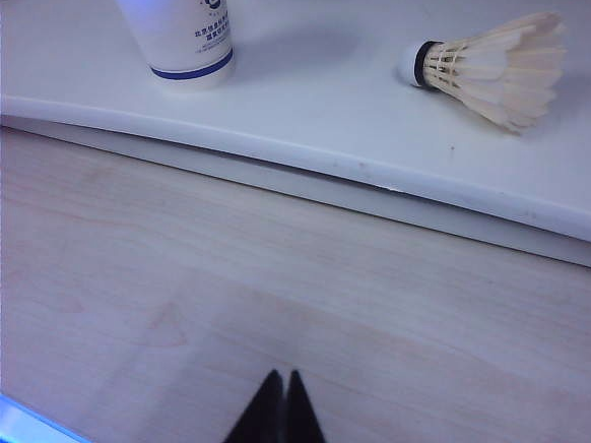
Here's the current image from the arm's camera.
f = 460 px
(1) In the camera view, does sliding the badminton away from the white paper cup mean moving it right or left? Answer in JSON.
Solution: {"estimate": "right"}
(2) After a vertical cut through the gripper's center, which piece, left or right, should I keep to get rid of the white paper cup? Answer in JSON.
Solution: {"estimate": "right"}
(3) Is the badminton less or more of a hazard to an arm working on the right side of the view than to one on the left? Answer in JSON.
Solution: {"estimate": "more"}
